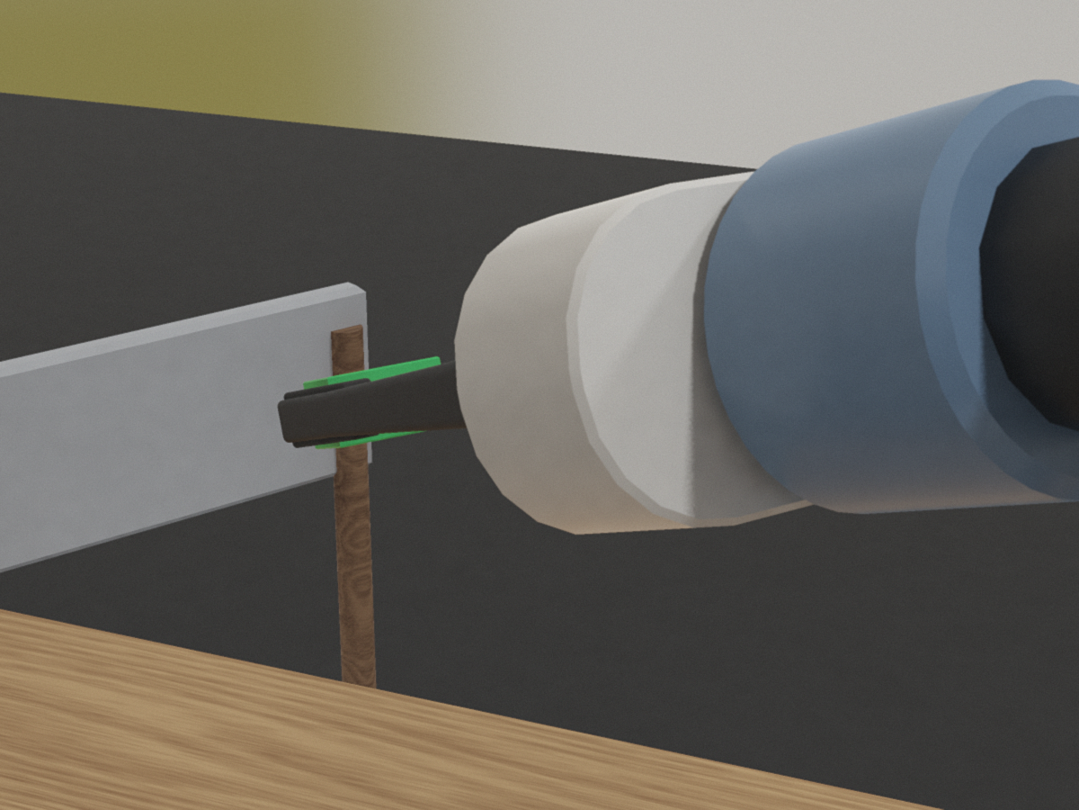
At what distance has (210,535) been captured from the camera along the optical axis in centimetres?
336.5

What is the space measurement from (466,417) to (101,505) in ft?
4.212

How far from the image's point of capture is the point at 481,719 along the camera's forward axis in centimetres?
95.6

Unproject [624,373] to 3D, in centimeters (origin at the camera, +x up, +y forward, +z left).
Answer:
(0.5, 34.4, -1.3)

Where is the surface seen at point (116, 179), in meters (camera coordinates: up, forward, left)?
(0.554, 5.396, 1.041)

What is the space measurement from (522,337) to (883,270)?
0.208ft

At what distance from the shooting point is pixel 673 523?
351mm

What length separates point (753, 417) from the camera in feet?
1.136

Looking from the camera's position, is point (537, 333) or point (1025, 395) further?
point (537, 333)

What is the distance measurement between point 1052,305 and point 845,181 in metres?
0.043

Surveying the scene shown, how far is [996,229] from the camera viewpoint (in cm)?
31.2

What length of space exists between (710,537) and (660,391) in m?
3.011

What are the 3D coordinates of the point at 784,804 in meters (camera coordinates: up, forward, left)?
(-0.162, 0.888, -0.099)

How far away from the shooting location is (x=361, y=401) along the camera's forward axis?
44.7cm

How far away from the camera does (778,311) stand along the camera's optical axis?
335 mm

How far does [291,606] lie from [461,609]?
243 mm

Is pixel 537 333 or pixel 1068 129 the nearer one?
pixel 1068 129

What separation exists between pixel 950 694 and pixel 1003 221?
2.629 metres

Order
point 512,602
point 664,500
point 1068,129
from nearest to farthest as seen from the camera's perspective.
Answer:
point 1068,129 < point 664,500 < point 512,602

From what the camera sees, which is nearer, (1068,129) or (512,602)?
(1068,129)

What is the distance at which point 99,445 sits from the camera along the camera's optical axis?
1.596 m

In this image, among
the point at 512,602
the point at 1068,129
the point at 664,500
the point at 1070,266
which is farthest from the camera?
the point at 512,602

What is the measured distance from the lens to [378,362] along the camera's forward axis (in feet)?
13.485
